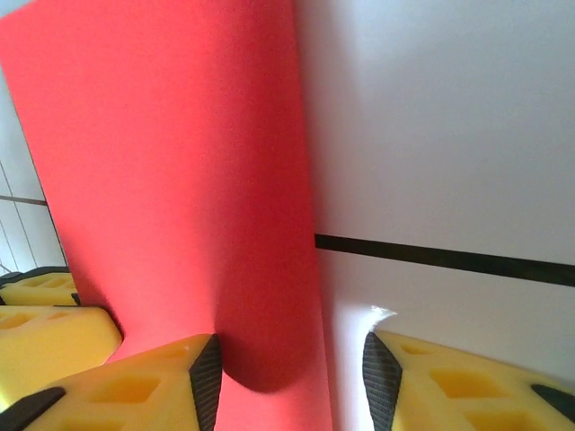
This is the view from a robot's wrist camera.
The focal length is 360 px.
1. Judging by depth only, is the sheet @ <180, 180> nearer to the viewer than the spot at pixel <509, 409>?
no
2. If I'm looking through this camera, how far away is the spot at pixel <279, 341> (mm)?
90
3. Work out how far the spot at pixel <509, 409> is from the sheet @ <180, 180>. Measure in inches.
3.2
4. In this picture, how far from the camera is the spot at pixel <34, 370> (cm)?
10.8
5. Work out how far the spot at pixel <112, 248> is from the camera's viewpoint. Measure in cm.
11.7
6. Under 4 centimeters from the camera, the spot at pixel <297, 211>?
no
